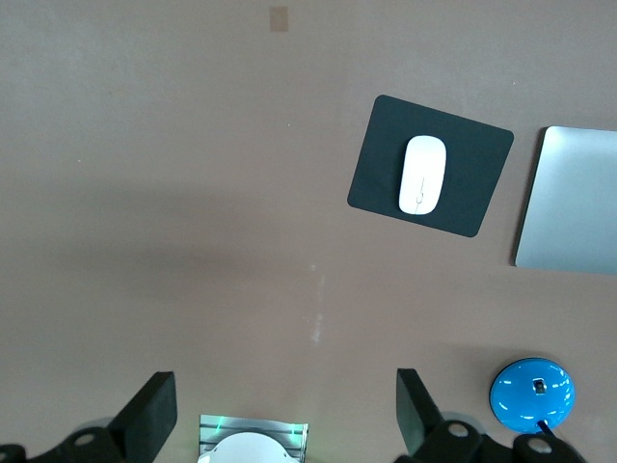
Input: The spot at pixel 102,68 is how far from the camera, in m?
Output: 0.509
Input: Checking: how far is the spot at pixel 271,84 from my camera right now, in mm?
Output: 513
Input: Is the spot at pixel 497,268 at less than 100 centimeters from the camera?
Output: Yes.
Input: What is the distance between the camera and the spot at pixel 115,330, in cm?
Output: 61.9
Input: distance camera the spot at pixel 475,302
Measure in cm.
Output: 60.1
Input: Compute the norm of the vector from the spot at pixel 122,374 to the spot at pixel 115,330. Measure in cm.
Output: 8.6
